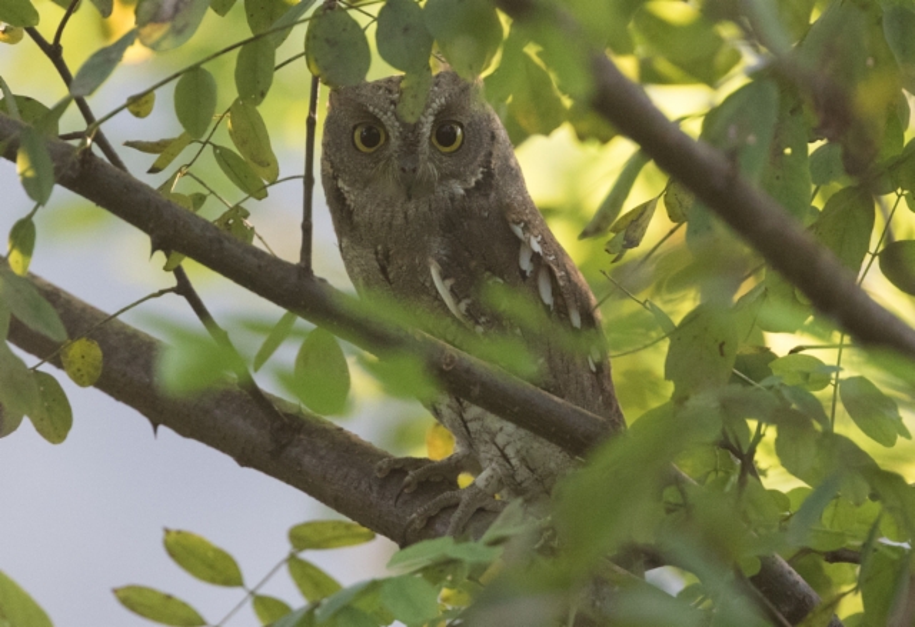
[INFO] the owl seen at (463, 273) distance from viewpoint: 56cm
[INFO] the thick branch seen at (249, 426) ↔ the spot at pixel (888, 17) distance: 27cm
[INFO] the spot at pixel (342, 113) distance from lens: 61cm
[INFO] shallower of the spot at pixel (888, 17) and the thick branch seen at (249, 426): the spot at pixel (888, 17)
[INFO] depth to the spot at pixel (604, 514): 29cm
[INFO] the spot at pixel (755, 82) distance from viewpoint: 33cm
